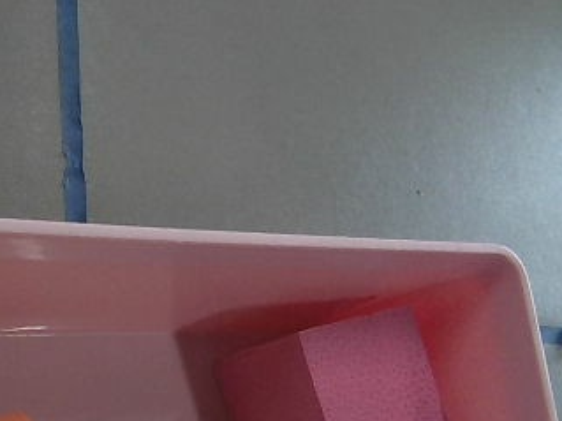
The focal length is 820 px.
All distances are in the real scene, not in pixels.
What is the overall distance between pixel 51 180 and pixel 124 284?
0.089 meters

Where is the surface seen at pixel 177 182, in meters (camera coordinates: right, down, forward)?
(-0.048, -0.013, 0.377)

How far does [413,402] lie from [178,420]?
0.095m

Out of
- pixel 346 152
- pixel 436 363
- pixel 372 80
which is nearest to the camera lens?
pixel 436 363

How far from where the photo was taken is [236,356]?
13.29 inches

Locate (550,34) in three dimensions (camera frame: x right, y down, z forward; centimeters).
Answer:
(18.0, -11.8, 60.2)

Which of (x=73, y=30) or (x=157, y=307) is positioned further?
(x=73, y=30)

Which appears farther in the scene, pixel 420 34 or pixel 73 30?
pixel 420 34

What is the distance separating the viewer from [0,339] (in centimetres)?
29.9

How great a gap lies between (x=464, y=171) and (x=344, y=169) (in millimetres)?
92

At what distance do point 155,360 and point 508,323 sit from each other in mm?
140

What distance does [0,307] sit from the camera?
27.2 centimetres

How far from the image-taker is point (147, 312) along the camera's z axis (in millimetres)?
310

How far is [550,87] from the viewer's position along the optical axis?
580 mm

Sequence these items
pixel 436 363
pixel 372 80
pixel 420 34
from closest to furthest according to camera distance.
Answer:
1. pixel 436 363
2. pixel 372 80
3. pixel 420 34

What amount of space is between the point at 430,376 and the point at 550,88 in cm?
30.7

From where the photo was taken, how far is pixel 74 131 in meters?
0.355

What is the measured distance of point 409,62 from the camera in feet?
1.654

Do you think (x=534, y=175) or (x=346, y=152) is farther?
(x=534, y=175)

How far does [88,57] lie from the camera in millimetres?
372

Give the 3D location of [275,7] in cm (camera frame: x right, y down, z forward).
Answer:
(-0.4, -10.7, 45.4)

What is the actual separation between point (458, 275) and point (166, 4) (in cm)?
19.4

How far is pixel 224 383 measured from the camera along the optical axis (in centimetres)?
34.6
